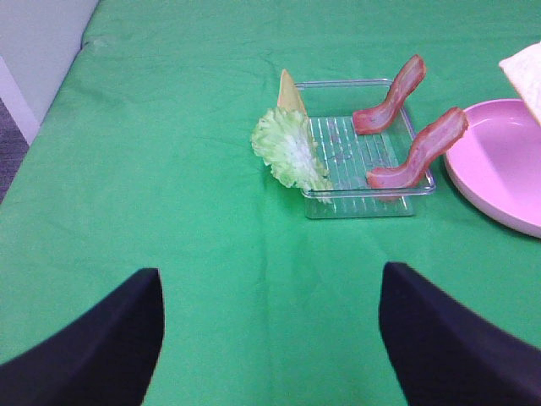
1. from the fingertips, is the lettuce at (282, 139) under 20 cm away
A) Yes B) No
B) No
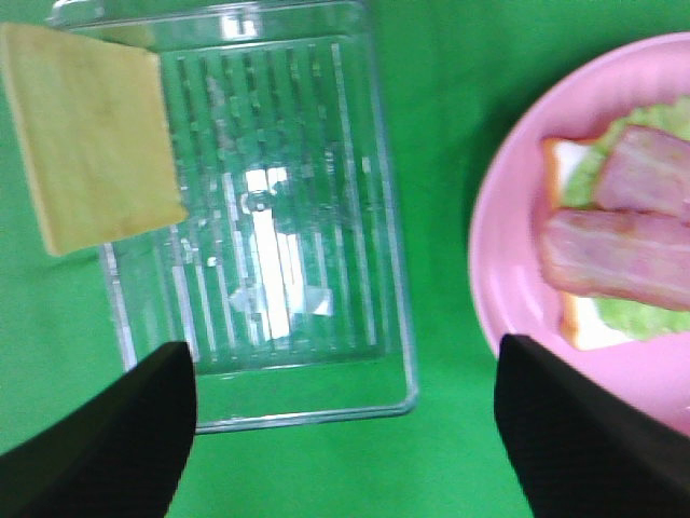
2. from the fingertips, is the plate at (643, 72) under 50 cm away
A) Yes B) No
A) Yes
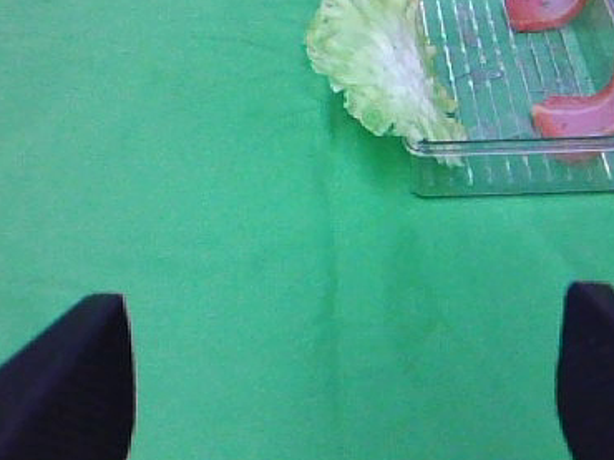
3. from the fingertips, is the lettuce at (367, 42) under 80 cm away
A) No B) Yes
B) Yes
